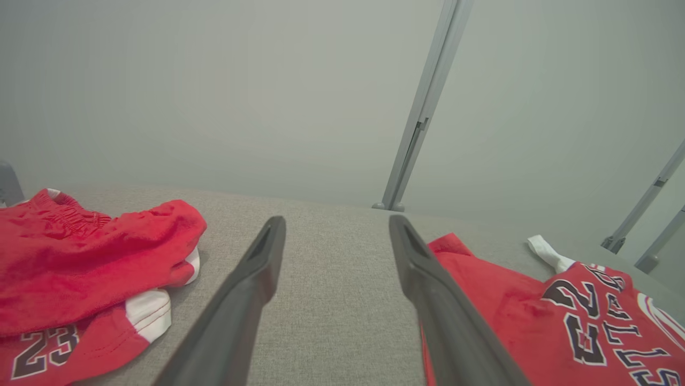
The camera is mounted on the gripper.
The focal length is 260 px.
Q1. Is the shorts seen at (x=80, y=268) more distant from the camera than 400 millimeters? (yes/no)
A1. no

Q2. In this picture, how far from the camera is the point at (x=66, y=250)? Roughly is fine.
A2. 172 millimeters

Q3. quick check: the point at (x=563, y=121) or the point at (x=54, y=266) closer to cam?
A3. the point at (x=54, y=266)

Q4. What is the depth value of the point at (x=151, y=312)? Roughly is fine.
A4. 185 millimeters

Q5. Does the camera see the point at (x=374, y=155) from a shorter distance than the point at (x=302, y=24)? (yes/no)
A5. no

